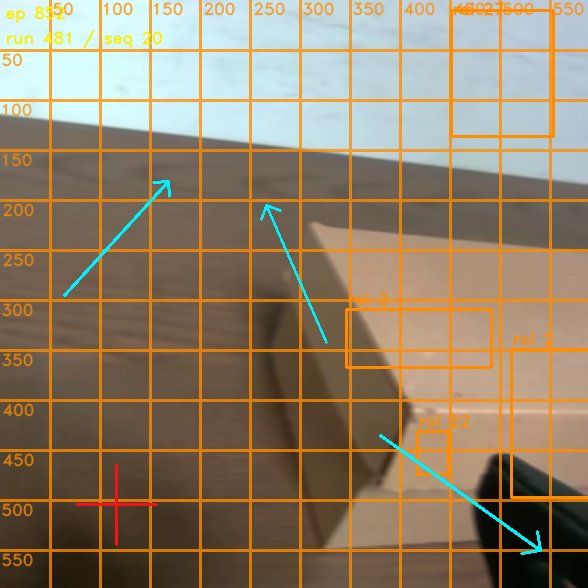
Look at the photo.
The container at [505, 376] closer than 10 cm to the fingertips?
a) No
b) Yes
a) No

